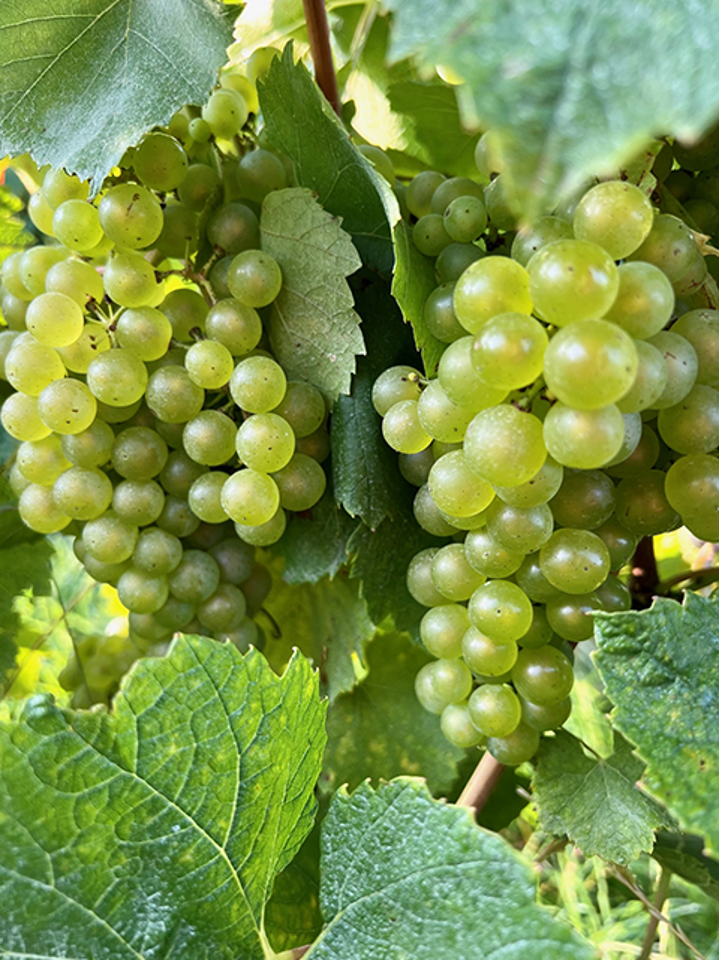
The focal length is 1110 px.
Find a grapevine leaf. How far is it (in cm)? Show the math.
Location: (312, 291)
Endpoints: (294, 187), (331, 400)
Size in pixels = sqrt((331 - 294)**2 + (400 - 187)**2) = 216 px
Actual size ~ 4.2 cm
Distance = focal length * actual size / size in pixels = 1110 * 4.2 / 216 = 21.6 cm
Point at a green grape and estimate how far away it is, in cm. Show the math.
Location: (590, 364)
Endpoints: (545, 379), (634, 349)
Size in pixels = sqrt((634 - 545)**2 + (379 - 349)**2) = 94 px
Actual size ~ 1.3 cm
Distance = focal length * actual size / size in pixels = 1110 * 1.3 / 94 = 15.4 cm
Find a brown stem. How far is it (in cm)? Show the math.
Location: (644, 574)
Endpoints: (641, 608), (646, 536)
Size in pixels = sqrt((646 - 641)**2 + (608 - 536)**2) = 72 px
Actual size ~ 1.5 cm
Distance = focal length * actual size / size in pixels = 1110 * 1.5 / 72 = 23.1 cm
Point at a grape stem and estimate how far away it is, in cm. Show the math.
Location: (481, 784)
Endpoints: (468, 806), (495, 760)
Size in pixels = sqrt((495 - 468)**2 + (806 - 760)**2) = 53 px
Actual size ~ 1.1 cm
Distance = focal length * actual size / size in pixels = 1110 * 1.1 / 53 = 23.0 cm
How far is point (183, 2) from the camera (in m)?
0.210
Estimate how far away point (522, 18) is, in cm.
13.4
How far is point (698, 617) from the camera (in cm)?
17.6
